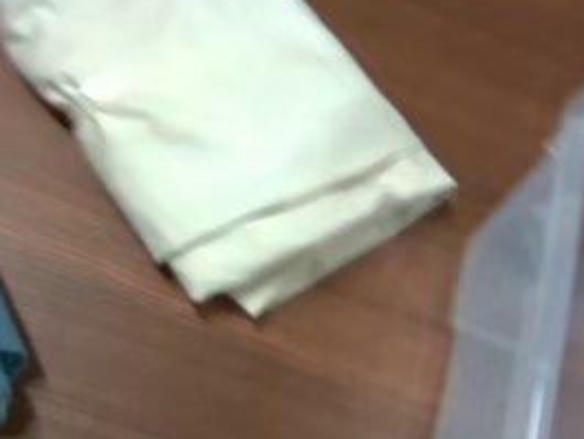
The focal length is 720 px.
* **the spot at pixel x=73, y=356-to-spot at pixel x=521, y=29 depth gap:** 18.2cm.
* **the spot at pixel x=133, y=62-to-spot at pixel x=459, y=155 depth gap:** 8.6cm.
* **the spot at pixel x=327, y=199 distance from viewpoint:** 40.7cm.
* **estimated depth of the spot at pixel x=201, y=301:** 39.0cm.
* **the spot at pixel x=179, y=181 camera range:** 38.8cm.
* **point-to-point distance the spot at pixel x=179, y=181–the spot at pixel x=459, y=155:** 20.3cm.
